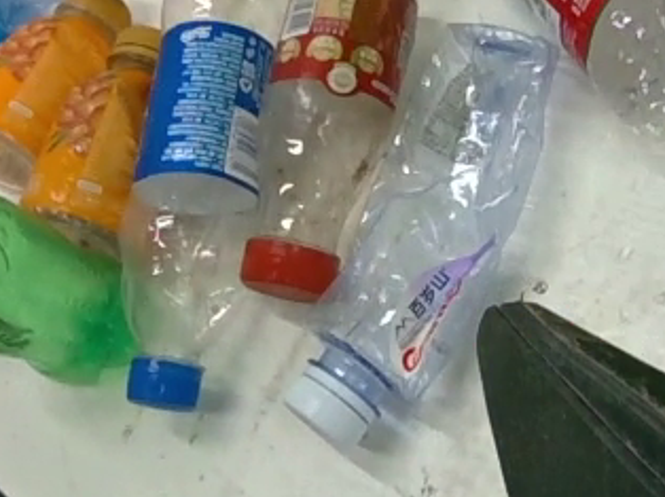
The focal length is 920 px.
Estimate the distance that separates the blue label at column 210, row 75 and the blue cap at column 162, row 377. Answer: approx. 13.2 centimetres
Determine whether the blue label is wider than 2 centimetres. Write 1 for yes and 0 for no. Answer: 1
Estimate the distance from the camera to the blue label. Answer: approx. 40.6 centimetres
